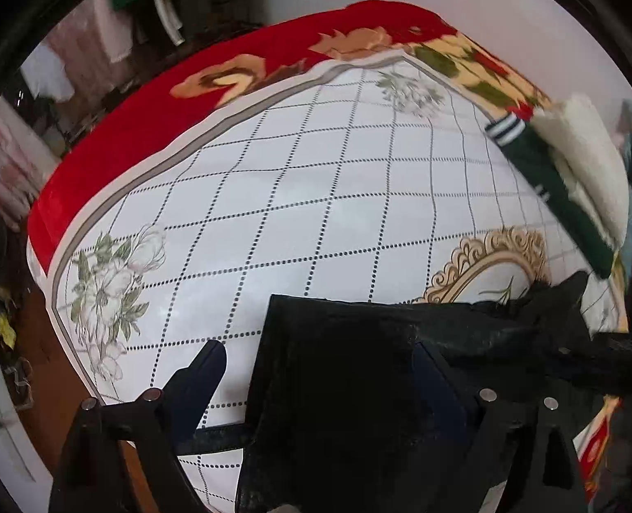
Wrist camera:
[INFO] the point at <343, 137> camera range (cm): 30.0
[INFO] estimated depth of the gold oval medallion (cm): 26.2
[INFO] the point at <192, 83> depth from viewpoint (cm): 30.3
